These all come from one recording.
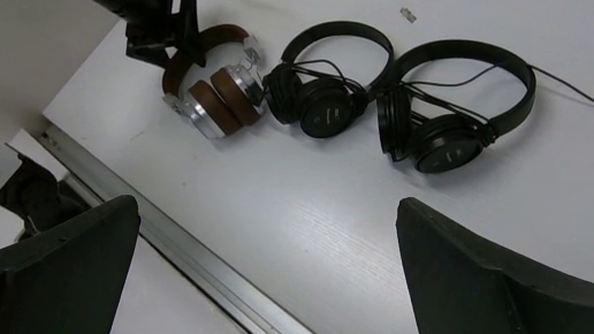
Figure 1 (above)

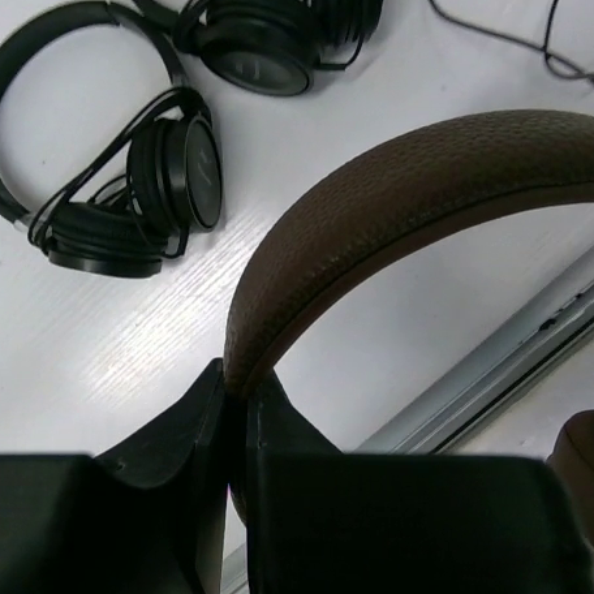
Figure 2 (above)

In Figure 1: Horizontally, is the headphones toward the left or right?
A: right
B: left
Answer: A
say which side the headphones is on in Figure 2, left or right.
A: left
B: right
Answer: A
